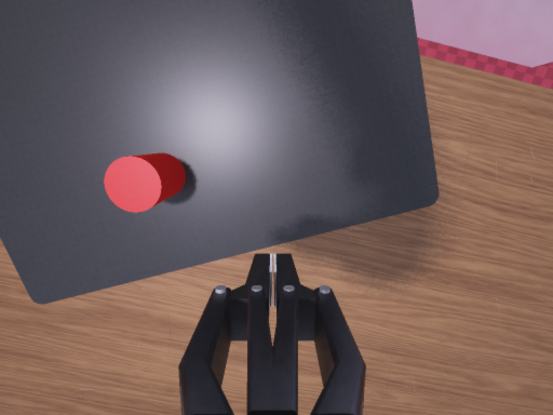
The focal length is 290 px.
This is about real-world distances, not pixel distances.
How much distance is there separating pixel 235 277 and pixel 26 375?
12.34 inches

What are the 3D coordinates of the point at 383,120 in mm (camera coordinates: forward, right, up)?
(324, 118, 96)

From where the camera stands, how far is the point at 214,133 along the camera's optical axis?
0.324 meters

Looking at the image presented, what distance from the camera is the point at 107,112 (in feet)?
1.043

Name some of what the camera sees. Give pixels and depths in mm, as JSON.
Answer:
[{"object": "cylinder", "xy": [144, 181], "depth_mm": 260}]

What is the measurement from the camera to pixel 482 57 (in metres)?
1.026

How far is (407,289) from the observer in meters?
0.370

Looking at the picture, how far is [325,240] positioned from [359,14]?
0.243 m

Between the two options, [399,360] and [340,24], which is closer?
[340,24]

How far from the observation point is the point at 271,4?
29.7 cm

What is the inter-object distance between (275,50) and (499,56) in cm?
109.8

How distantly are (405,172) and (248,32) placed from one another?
22.7 centimetres

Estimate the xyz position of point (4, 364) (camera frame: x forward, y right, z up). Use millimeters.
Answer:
(386, -356, -206)

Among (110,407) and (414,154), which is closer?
(414,154)

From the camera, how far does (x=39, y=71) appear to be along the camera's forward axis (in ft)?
1.010

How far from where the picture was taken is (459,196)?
1.130ft

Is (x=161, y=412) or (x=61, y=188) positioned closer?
(x=61, y=188)

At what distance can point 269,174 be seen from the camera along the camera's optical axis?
0.335 meters
